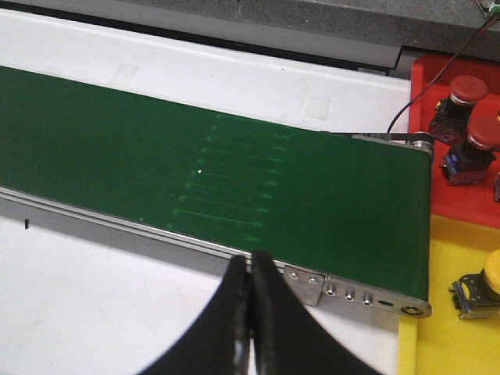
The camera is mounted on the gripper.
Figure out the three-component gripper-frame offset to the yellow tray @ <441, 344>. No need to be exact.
Right 16 cm, down 18 cm, forward 17 cm.

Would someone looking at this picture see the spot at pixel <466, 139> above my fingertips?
Yes.

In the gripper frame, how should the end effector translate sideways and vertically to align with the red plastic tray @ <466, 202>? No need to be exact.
Right 23 cm, down 10 cm.

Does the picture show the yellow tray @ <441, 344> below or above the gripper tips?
Below.

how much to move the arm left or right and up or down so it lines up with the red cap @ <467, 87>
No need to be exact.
Right 23 cm, up 2 cm.

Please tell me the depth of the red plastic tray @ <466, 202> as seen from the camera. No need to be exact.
42 cm.

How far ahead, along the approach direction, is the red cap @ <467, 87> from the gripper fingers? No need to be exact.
32 cm.

